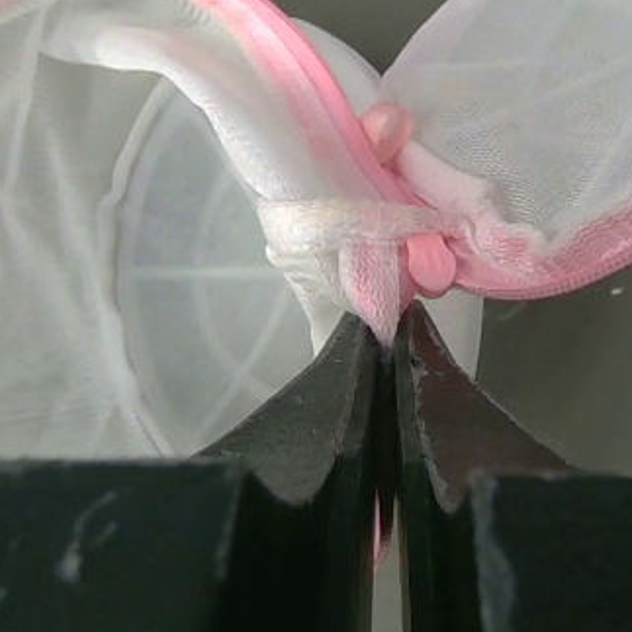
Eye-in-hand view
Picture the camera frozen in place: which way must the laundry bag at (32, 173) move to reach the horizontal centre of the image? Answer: right
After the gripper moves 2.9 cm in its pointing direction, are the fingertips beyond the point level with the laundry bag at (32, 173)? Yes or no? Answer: no
